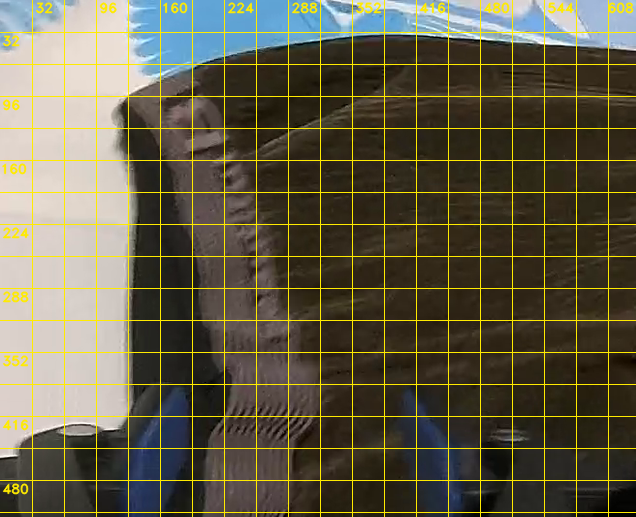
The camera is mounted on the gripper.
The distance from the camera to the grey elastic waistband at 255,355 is 27.9 centimetres.
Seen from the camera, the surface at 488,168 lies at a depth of 37.3 centimetres.
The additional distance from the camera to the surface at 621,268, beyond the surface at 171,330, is 7.6 centimetres.
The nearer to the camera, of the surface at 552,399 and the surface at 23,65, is the surface at 552,399.
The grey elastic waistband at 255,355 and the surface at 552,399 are 12.9 centimetres apart.
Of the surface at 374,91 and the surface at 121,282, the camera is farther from the surface at 374,91.
